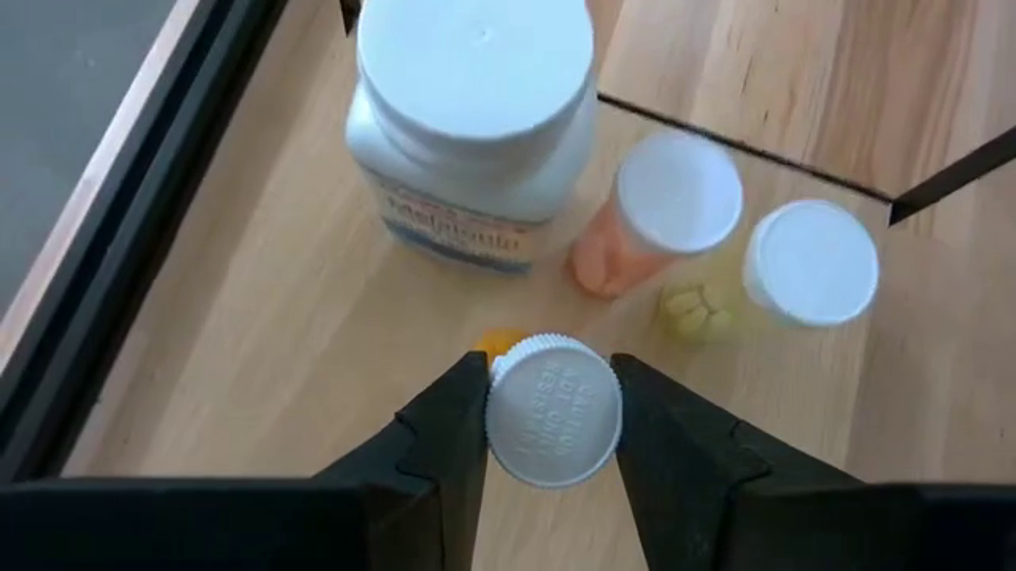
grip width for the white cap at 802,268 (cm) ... 3
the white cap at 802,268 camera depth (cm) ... 11
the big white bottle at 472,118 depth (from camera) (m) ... 0.08
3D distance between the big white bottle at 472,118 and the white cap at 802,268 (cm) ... 8
